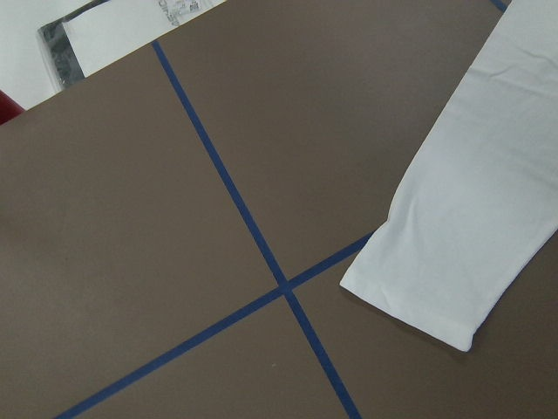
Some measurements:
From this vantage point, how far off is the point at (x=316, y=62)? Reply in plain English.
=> The scene depth at the point at (x=316, y=62) is 0.512 metres.
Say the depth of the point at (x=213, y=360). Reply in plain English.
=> The range from the camera to the point at (x=213, y=360) is 0.403 metres.
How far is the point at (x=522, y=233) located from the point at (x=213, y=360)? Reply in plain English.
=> A string stretched from the point at (x=522, y=233) to the point at (x=213, y=360) would measure 0.330 metres.
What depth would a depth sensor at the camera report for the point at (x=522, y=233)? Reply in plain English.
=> Relative to the camera, the point at (x=522, y=233) sits at a depth of 0.398 metres.
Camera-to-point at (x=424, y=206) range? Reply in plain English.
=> The image puts the point at (x=424, y=206) at a depth of 0.423 metres.
